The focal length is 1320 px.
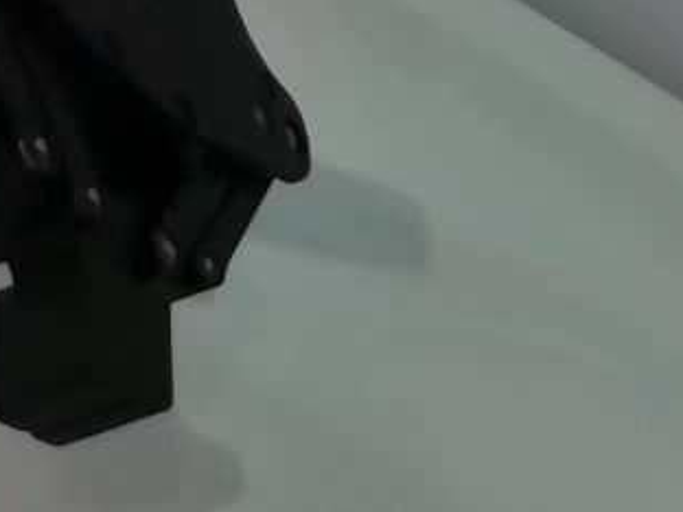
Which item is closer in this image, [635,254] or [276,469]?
[276,469]

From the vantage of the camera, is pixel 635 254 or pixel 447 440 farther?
pixel 635 254

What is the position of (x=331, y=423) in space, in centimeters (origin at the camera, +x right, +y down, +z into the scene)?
(-0.3, 4.6, 36.6)

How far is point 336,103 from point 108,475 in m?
0.229

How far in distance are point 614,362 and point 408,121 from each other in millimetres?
128

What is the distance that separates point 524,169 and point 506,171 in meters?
0.015

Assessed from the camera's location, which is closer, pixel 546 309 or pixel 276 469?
pixel 276 469

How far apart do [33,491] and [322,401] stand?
98 mm

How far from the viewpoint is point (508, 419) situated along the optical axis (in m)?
0.414

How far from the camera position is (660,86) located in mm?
715

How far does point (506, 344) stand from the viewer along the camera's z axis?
1.461 feet

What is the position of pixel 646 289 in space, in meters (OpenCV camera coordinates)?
(0.125, 0.014, 0.537)

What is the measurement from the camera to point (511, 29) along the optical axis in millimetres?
668

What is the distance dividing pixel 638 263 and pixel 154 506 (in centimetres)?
29.8

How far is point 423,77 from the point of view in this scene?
565 millimetres

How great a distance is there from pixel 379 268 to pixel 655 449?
0.115 meters

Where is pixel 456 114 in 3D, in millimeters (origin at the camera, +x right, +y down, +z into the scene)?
(48, -59, 556)

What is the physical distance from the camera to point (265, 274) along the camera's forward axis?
0.401 meters

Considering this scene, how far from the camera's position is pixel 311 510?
336mm

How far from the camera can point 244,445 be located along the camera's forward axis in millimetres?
341

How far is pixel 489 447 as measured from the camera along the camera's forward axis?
39.6 centimetres
